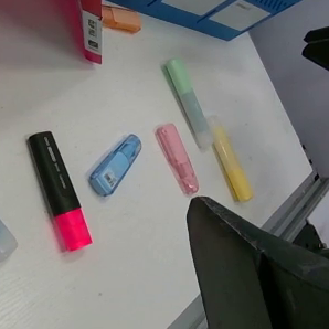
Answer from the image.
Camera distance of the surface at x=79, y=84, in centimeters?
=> 43.2
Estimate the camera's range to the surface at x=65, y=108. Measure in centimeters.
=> 40.9
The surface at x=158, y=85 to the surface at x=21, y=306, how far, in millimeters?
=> 315
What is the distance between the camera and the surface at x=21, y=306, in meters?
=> 0.317
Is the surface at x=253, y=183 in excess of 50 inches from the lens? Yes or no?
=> No.
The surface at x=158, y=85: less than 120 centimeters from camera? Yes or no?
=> Yes.
